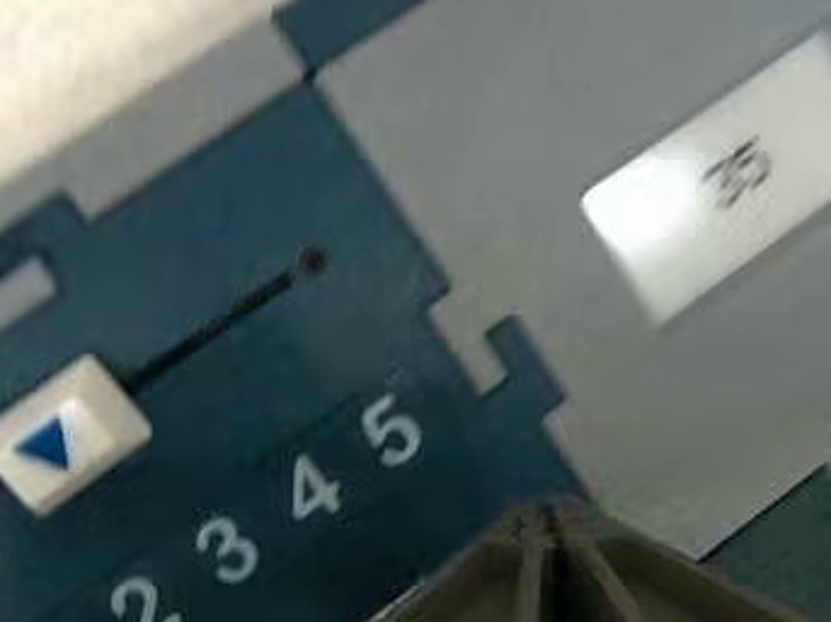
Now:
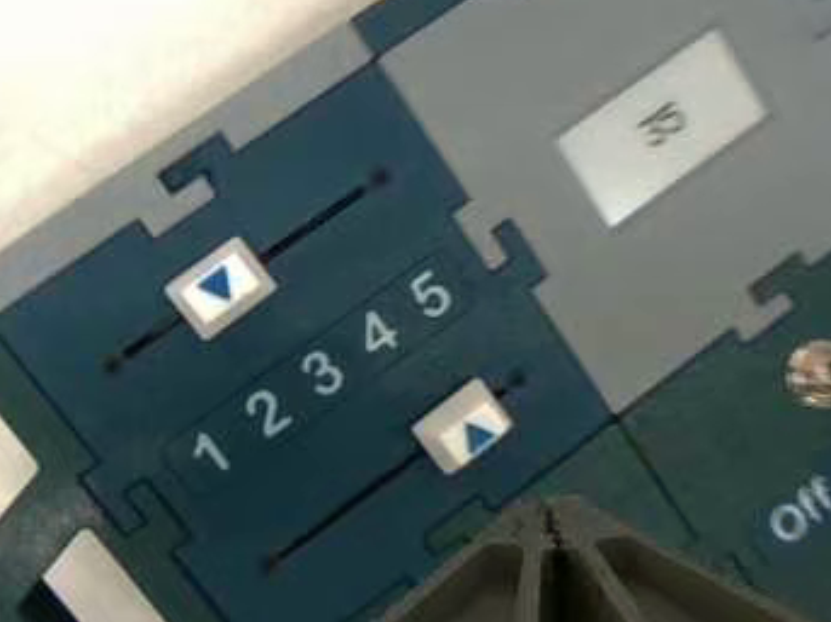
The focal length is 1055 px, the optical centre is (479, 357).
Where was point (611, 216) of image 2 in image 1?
[661, 309]
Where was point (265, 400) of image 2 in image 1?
[139, 593]
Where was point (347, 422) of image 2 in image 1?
[265, 620]
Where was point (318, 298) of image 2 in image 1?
[220, 441]
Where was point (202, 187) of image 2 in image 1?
[36, 276]
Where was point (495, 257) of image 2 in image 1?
[488, 374]
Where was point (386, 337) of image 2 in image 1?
[323, 495]
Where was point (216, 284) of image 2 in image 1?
[45, 446]
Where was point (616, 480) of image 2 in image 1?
out of view
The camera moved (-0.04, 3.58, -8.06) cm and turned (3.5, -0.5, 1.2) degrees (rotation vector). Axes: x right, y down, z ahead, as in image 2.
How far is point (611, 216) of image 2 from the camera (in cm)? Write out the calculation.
Same point in image 1: (661, 309)
Lens distortion: small
Corrected for the turn = (661, 309) rotated by (-3.5, 0.5, -1.2) degrees = (670, 370)
Shift in y = 370 - 216 = 154 px
Pixels from centre = 370 - 357 = 13 px
Depth = (focal length * move down - pixels from centre * move ahead) / shift = (1055 * 3.58 - 13 * (-8.06)) / 154 = (3776.9 - (-104.78)) / 154 = 3881.68 / 154 = 25.2 cm
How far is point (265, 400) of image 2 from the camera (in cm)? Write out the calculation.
Same point in image 1: (139, 593)
Lens distortion: small
Corrected for the turn = (139, 593) rotated by (-3.5, 0.5, -1.2) degrees = (150, 668)
Shift in y = 668 - 400 = 268 px
Pixels from centre = 668 - 357 = 311 px
Depth = (focal length * move down - pixels from centre * move ahead) / shift = (1055 * 3.58 - 311 * (-8.06)) / 268 = (3776.9 - (-2506.66)) / 268 = 6283.56 / 268 = 23.4 cm
